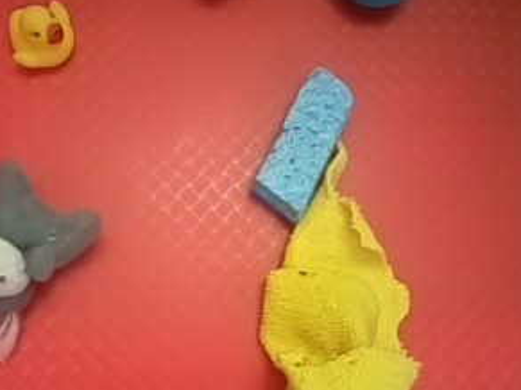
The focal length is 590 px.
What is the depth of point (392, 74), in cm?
31.5
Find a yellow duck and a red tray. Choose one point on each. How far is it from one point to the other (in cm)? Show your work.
Yellow duck: pixel (43, 33), depth ≈ 30.3 cm
Red tray: pixel (156, 364), depth ≈ 30.1 cm
Offset in the image plane ≈ 18.1 cm
Depth offset = 30.3 - 30.1 = 0.2 cm
Straight-line distance = sqrt(offset in the image plane^2 + depth offset^2) = sqrt(18.1^2 + 0.2^2) = 18.1 cm
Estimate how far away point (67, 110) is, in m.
0.310
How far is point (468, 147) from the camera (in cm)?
31.4
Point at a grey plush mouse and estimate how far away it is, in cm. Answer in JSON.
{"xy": [6, 251], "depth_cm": 27.1}
